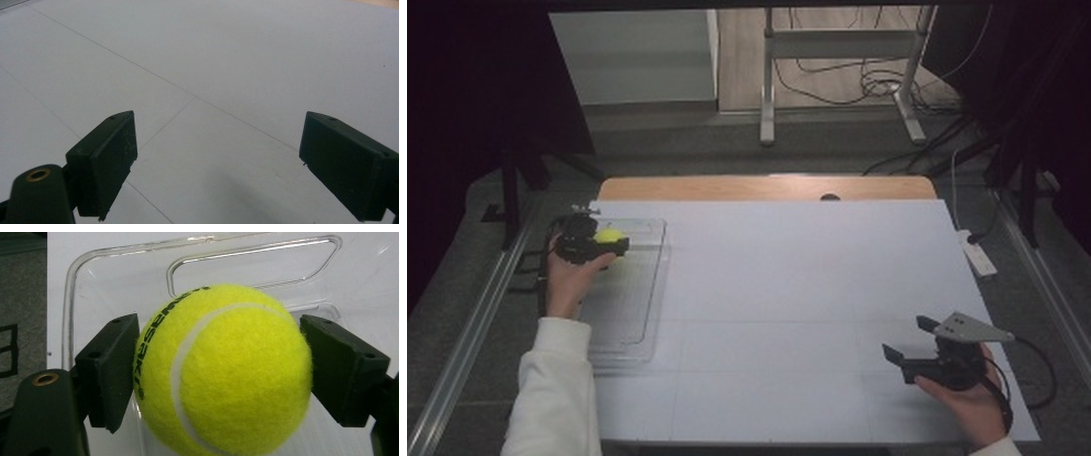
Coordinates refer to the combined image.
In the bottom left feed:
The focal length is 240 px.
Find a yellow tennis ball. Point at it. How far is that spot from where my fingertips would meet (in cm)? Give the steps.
Where the fingertips would meet: pixel (213, 341), depth ≈ 10.8 cm
Yellow tennis ball: pixel (223, 373), depth ≈ 5.8 cm
Forward = object depth − fingertip depth = 5.8 − 10.8 = -5.0 cm
Right of the fingertips ≈ 0.0 cm
Down from the fingertips ≈ 1.0 cm
Straight-line distance = √(forward² + right² + down²) = √((-5.0)² + 0.0² + 1.0²) = 5.1 cm
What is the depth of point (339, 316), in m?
0.17
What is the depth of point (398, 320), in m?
0.17
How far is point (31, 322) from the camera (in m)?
0.85
